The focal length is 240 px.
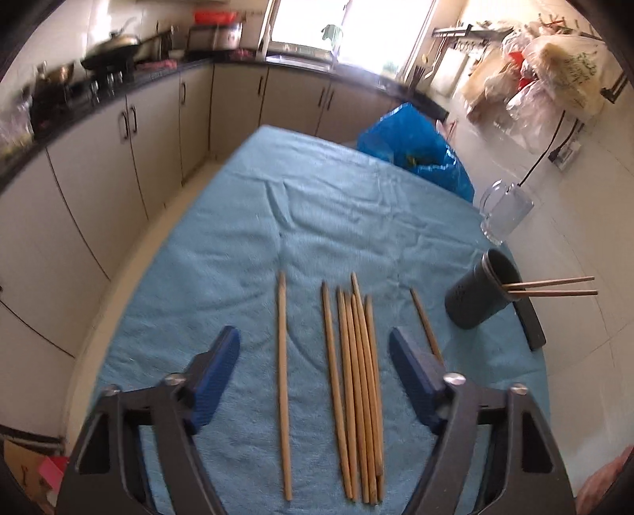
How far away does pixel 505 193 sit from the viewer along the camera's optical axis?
43.9 centimetres

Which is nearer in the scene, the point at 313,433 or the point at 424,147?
the point at 313,433

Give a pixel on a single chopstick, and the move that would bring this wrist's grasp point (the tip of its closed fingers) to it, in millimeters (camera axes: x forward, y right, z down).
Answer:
[283, 386], offset (71, -28, 76)

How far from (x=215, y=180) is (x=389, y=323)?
327 mm

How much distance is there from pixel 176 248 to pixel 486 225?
65.2 centimetres

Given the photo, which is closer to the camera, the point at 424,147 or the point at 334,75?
the point at 424,147

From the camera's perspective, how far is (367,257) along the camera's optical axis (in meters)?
0.332

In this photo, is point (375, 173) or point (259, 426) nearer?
point (259, 426)

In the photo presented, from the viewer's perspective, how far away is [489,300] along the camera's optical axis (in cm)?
25.1

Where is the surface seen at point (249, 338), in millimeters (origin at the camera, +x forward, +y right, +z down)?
(222, -63, 71)

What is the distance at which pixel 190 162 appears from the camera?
51.89 inches

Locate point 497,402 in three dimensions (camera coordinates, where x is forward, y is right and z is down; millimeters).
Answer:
(56, 63, 47)

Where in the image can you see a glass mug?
[505, 210]

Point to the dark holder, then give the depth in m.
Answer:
[481,291], 0.259 m

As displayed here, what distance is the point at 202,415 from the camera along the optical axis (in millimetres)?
63

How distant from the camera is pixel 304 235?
32.4cm

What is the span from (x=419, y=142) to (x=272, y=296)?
0.784 m

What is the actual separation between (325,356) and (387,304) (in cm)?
10.9

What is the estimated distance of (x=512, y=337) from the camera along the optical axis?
31.9 centimetres

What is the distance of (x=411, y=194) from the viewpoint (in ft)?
1.590
